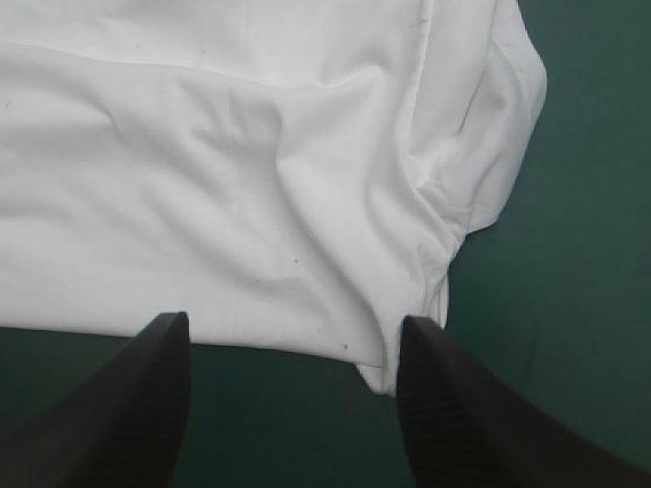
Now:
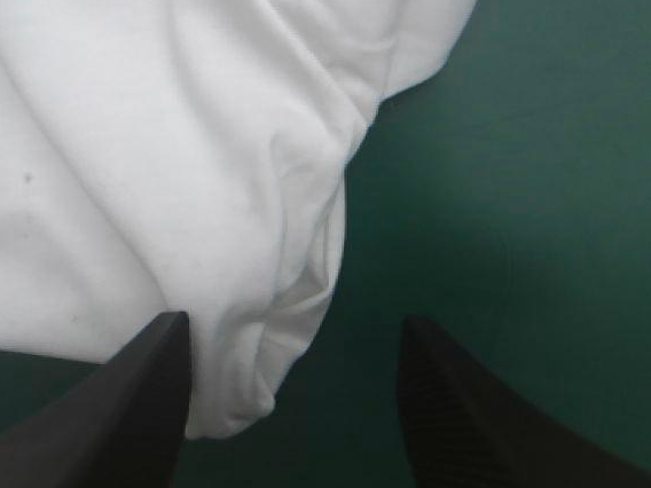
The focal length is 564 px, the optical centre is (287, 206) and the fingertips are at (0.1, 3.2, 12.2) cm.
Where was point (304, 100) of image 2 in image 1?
[431, 231]
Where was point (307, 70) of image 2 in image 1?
[430, 218]
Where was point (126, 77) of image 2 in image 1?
[346, 218]
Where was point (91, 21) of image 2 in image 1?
[330, 194]
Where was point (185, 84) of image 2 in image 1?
[373, 221]
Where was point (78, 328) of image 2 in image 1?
[321, 335]
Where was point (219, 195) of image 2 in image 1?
[395, 270]
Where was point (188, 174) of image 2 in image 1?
[375, 260]
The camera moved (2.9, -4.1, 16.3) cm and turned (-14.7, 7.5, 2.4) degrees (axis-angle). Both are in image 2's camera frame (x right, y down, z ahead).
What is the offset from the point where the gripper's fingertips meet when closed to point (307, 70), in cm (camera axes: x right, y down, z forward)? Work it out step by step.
Same point in image 1: (430, 218)
Lens distortion: small
With the camera's turn undone = (430, 218) rotated by (14.7, -7.5, -2.4) degrees = (353, 68)
Parallax in x = 353 - 307 = 46 px
Pixels from centre = 353 - 287 = 66 px
Depth = (focal length × move right - pixels from centre × move ahead) / parallax = (564 × 2.9 - 66 × 16.3) / 46 = (1635.6 - 1075.8) / 46 = 559.8 / 46 = 12.2 cm
Right of the camera = (x - centre x) × depth / focal length = (307 - 287) × 12.2 / 564 = 0.4 cm
Down from the camera = (y - centre y) × depth / focal length = (70 - 206) × 12.2 / 564 = -2.9 cm
Offset = (right, down, depth) - fingertips = (0.4, -2.9, 12.2) - (0.1, 3.2, 12.2) = (0.3, -6.1, 0.0) cm
Between the fingers? no
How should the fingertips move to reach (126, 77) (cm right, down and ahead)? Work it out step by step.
Same point in image 1: (346, 218)
Lens distortion: small
With the camera's turn undone = (346, 218) rotated by (14.7, -7.5, -2.4) degrees = (270, 70)
Parallax in x = 270 - 126 = 144 px
Pixels from centre = 270 - 287 = -17 px
Depth = (focal length × move right - pixels from centre × move ahead) / parallax = (564 × 2.9 - (-17) × 16.3) / 144 = (1635.6 - (-277.1)) / 144 = 1912.7 / 144 = 13.3 cm
Right of the camera = (x - centre x) × depth / focal length = (126 - 287) × 13.3 / 564 = -3.8 cm
Down from the camera = (y - centre y) × depth / focal length = (77 - 206) × 13.3 / 564 = -3.0 cm
Offset = (right, down, depth) - fingertips = (-3.8, -3.0, 13.3) - (0.1, 3.2, 12.2) = (-3.9, -6.2, 1.1) cm
Between the fingers? no
